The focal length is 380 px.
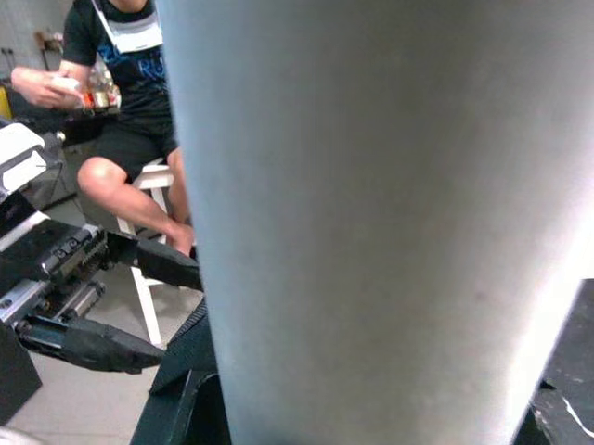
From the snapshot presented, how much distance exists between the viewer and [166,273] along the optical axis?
0.245 meters

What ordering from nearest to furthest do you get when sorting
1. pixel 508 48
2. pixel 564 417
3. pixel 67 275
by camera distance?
1. pixel 508 48
2. pixel 564 417
3. pixel 67 275

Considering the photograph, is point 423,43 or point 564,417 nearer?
point 423,43

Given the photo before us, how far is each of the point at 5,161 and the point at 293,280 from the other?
0.177 m

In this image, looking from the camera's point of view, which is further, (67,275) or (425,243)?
(67,275)

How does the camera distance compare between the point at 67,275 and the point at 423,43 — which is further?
the point at 67,275

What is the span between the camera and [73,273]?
8.25 inches

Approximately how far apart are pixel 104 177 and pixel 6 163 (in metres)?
1.001

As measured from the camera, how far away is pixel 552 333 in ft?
0.184

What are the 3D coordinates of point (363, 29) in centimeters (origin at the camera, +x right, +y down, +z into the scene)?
(0.7, -1.9, 3.7)

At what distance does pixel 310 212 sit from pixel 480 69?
2.3 cm

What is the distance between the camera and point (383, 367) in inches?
2.05

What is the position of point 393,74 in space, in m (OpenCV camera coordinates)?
(0.010, -0.015, 0.038)

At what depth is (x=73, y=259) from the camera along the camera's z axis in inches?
8.19

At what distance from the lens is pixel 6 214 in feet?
0.629

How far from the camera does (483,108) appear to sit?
1.53 inches

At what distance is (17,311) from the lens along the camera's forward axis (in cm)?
18.4

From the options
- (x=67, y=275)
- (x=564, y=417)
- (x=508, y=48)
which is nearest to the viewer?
(x=508, y=48)

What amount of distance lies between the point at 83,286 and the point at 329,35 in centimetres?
22.4

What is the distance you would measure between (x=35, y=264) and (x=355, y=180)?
0.679ft

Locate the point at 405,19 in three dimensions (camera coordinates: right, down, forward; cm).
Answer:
(1.0, -2.0, 3.6)

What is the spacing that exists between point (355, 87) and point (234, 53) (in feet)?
0.045

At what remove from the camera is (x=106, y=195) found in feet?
3.537
